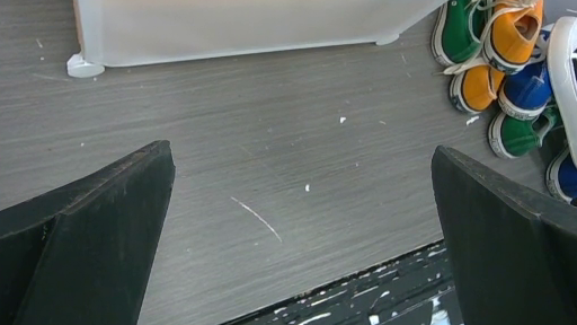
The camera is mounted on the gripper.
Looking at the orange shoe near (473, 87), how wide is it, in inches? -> 2.8 inches
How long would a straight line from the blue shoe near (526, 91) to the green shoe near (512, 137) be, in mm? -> 72 millimeters
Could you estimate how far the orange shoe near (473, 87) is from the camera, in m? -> 0.661 meters
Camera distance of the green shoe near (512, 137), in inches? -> 26.5 inches
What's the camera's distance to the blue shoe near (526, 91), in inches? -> 25.9 inches
